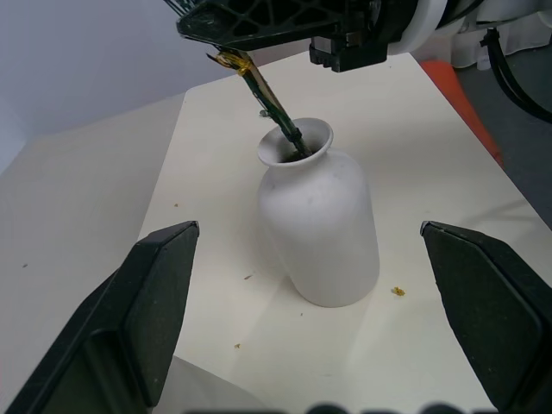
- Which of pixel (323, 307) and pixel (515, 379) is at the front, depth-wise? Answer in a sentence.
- Pixel (515, 379) is in front.
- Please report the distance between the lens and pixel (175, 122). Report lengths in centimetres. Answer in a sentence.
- I'd estimate 58.6 cm.
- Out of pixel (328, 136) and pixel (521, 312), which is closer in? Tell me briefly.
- Pixel (521, 312), by the look of it.
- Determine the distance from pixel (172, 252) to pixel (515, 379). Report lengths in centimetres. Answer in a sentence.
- That's roughly 7.6 cm.
